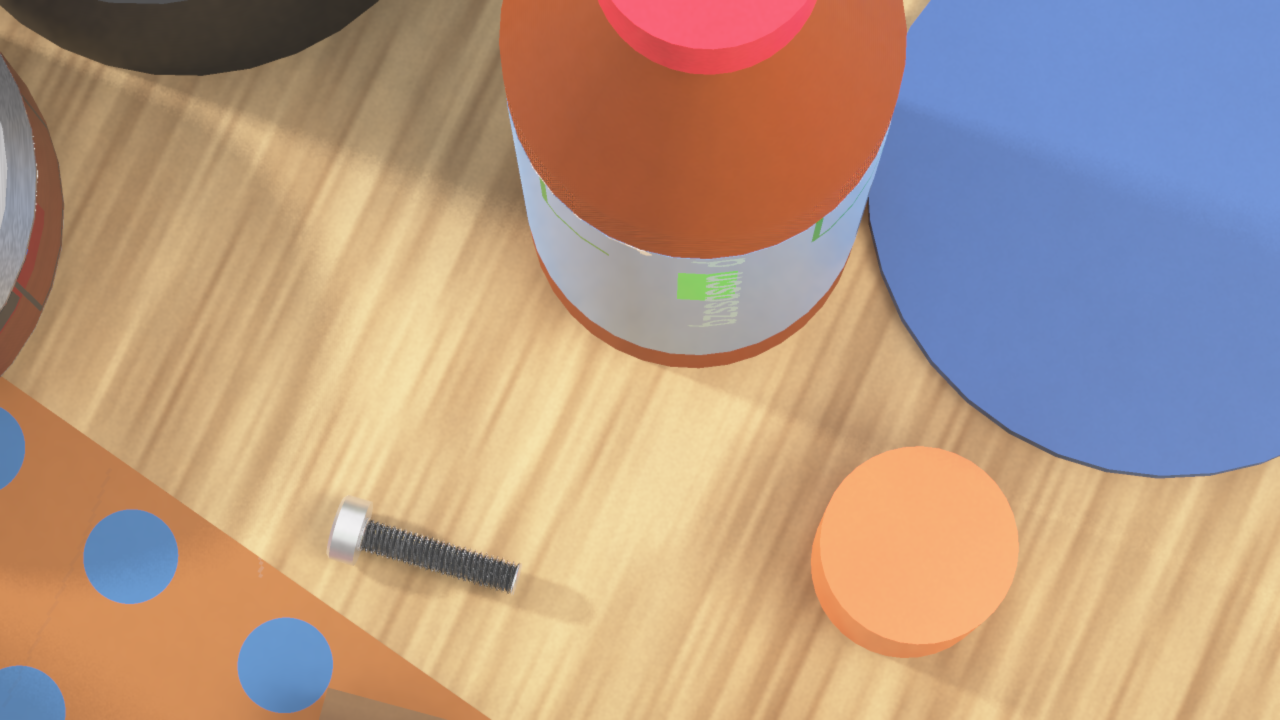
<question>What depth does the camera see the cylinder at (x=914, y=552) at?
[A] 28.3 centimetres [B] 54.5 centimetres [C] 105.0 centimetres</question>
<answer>B</answer>
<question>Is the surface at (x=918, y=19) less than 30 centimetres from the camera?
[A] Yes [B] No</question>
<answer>B</answer>
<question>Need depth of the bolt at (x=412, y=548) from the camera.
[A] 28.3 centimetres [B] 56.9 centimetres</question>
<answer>B</answer>
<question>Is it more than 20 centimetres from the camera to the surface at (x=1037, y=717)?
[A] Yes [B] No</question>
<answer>A</answer>
